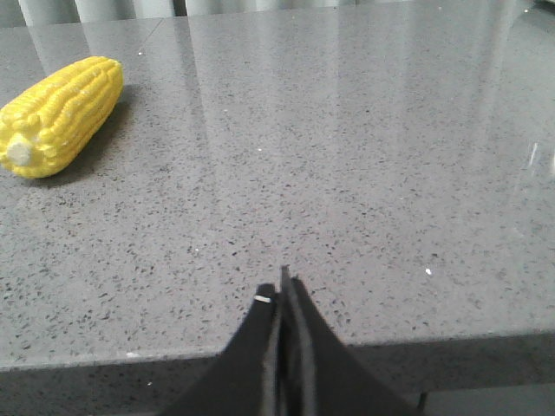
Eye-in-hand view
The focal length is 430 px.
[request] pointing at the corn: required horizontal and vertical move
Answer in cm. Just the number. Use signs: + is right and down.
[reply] (-14.1, -2.2)
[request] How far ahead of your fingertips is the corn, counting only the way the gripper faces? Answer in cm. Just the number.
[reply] 16.1
